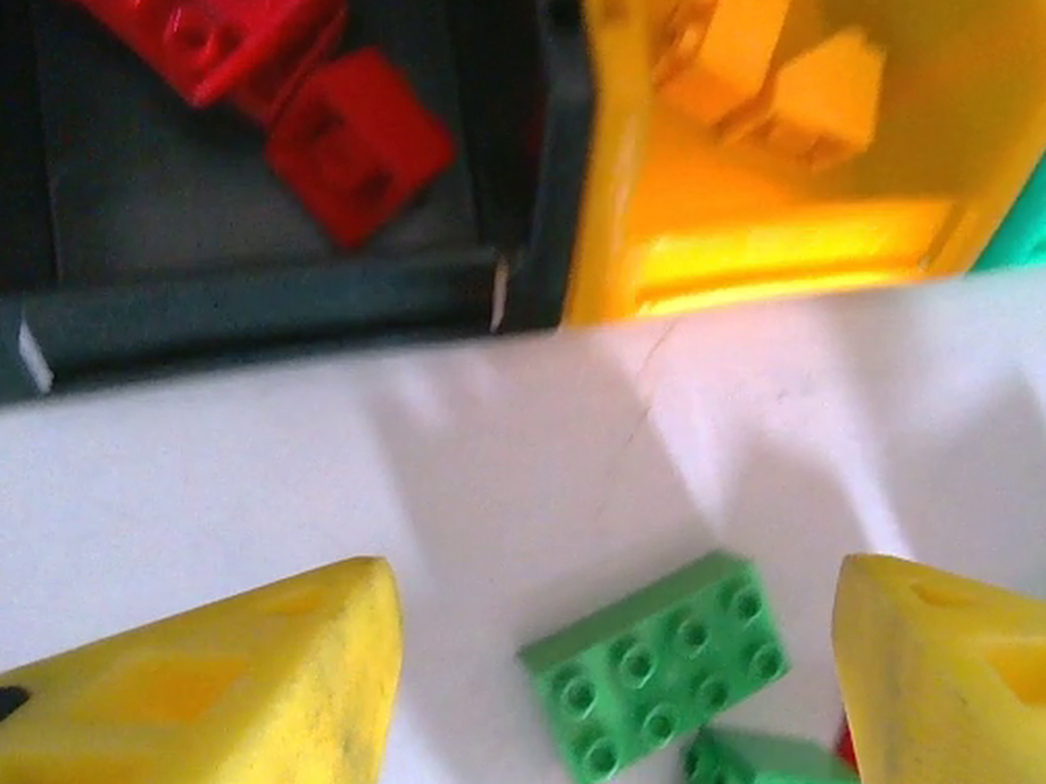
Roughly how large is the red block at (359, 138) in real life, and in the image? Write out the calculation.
True span ~ 3.8 cm
Edge pixels: (294, 194), (413, 93)
Apparent span = sqrt((413 - 294)**2 + (194 - 93)**2) = 156 px
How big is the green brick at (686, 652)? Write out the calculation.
True span ~ 6.2 cm
Edge pixels: (548, 722), (769, 610)
Apparent span = sqrt((769 - 548)**2 + (722 - 610)**2) = 248 px
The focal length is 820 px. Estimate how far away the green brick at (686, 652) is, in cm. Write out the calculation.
Distance from the camera = focal length * true span / apparent span = 820 * 6.2 / 248 = 20.5 cm
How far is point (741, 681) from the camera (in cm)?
20.8
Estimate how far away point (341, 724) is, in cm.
7.6
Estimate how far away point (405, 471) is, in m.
0.207
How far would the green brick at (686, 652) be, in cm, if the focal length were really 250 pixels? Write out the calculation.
Distance from the camera = focal length * true span / apparent span = 250 * 6.2 / 248 = 6.2 cm
